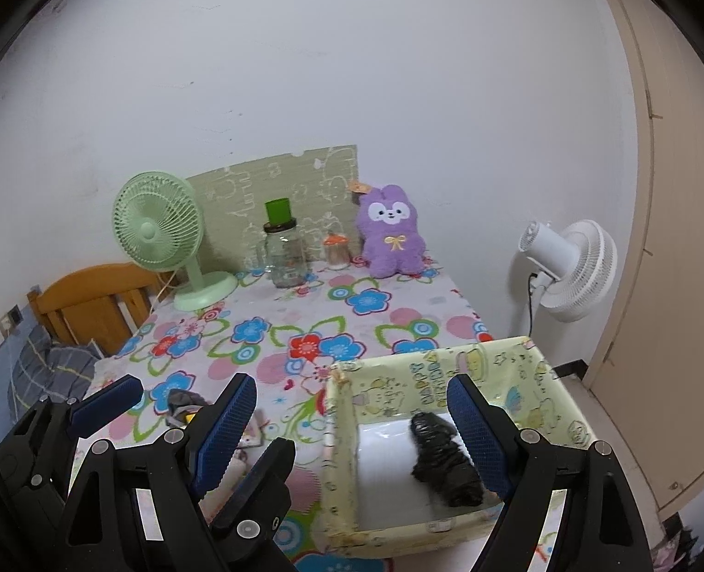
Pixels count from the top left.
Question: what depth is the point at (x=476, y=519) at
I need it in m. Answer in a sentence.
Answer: The point at (x=476, y=519) has a depth from the camera of 0.103 m.

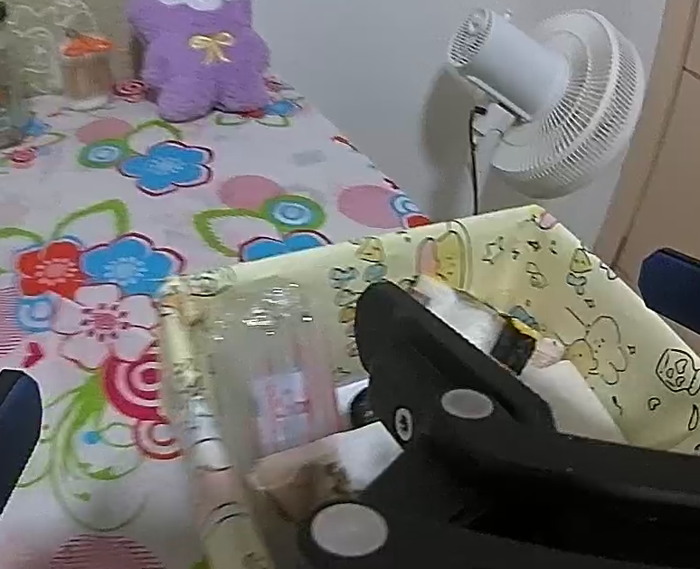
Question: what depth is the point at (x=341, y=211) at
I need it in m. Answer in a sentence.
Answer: The point at (x=341, y=211) has a depth from the camera of 0.431 m.

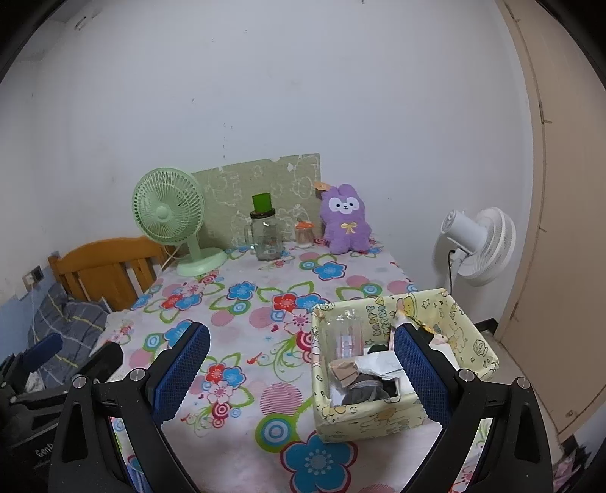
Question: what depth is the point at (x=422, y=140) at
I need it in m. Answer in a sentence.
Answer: The point at (x=422, y=140) has a depth from the camera of 0.650 m.

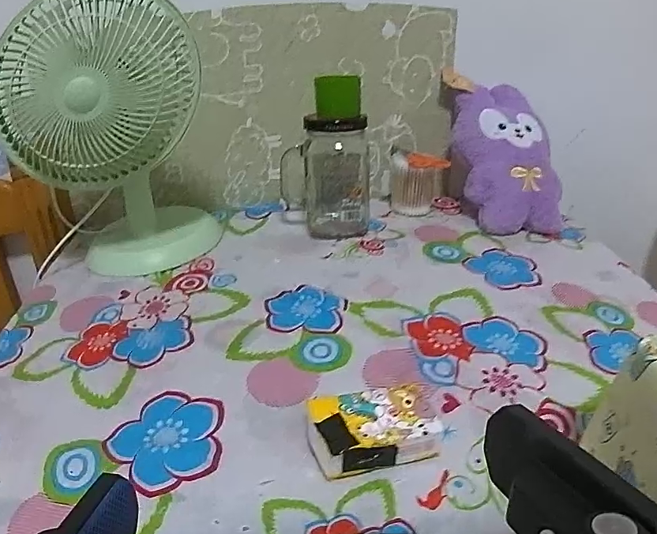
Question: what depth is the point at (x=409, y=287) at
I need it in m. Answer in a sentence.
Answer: The point at (x=409, y=287) has a depth from the camera of 0.465 m.

